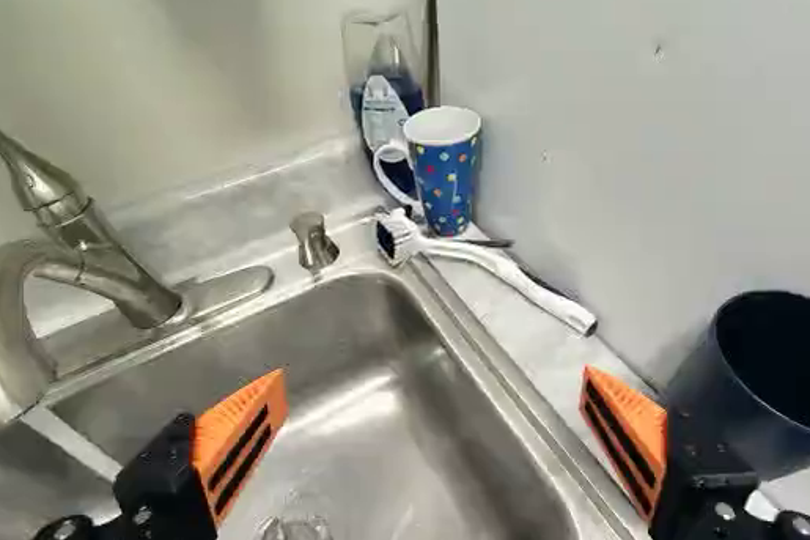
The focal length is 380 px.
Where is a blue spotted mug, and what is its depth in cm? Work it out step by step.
Location: (447, 181)
Edges: (373, 161), (476, 174)
Size in the image = √((476 − 373)² + (174 − 161)²) = 104 px
Real size ≈ 12.6 cm
Depth = focal length × real size / size in the image = 380 × 12.6 / 104 = 46.0 cm
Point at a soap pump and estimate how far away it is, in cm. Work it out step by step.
Location: (313, 241)
Edges: (299, 214), (325, 268)
Size in the image = √((325 − 299)² + (268 − 214)²) = 60 px
Real size ≈ 7.5 cm
Depth = focal length × real size / size in the image = 380 × 7.5 / 60 = 47.5 cm
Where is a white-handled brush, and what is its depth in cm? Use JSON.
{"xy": [502, 273], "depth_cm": 44.1}
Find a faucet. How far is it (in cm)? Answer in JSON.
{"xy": [88, 268], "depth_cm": 31.4}
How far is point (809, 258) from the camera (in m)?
0.207
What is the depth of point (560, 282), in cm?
42.1
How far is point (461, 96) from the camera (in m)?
0.452
